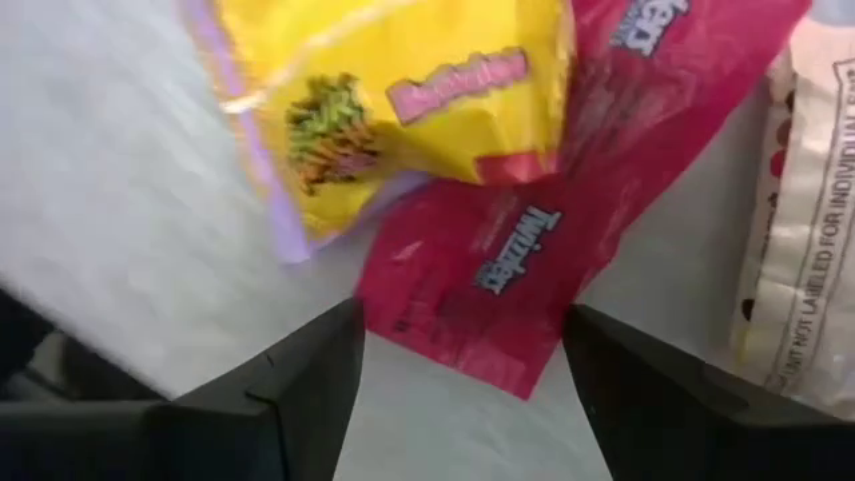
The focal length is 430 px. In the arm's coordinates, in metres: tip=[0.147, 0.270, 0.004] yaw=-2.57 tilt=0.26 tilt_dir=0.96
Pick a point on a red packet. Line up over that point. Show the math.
Red packet: pixel (521, 269)
Going straight down, the gripper lands at: (470, 315)
Gap right in the picture ≈ 0.011 m
Gap up in the picture ≈ 0.017 m
Picture right, in the arm's axes = (cos(yaw), sin(yaw)) = (cos(-2.57), sin(-2.57)) = (-0.841, -0.541)
Picture up, in the arm's axes = (-sin(yaw), cos(yaw)) = (0.541, -0.841)
Move = gap right × picture right + gap up × picture up = 0.011 × (-0.841, -0.541) + 0.017 × (0.541, -0.841) = (0.000, -0.020) m
Target = tip + move = (0.147, 0.270) + (0.000, -0.020) = (0.147, 0.250) m
Length of the move = √(0.000² + (-0.020)²) = 0.02000 m
Lined up to begin with (within 0.02 m)? 0.02000 ≥ 0.02, so no
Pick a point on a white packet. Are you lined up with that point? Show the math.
White packet: pixel (815, 201)
Going straight down, the gripper lands at: (470, 315)
Gap right in the picture ≈ 0.061 m
Gap up in the picture ≈ 0.038 m
Picture right, in the arm's axes = (cos(yaw), sin(yaw)) = (cos(-2.57), sin(-2.57)) = (-0.841, -0.541)
Picture up, in the arm's axes = (-sin(yaw), cos(yaw)) = (0.541, -0.841)
Move = gap right × picture right + gap up × picture up = 0.061 × (-0.841, -0.541) + 0.038 × (0.541, -0.841) = (-0.031, -0.065) m
Target = tip + move = (0.147, 0.270) + (-0.031, -0.065) = (0.116, 0.205) m
Length of the move = √((-0.031)² + (-0.065)²) = 0.072 m
Lined up (within 0.02 m)? 0.072 ≥ 0.02, so no
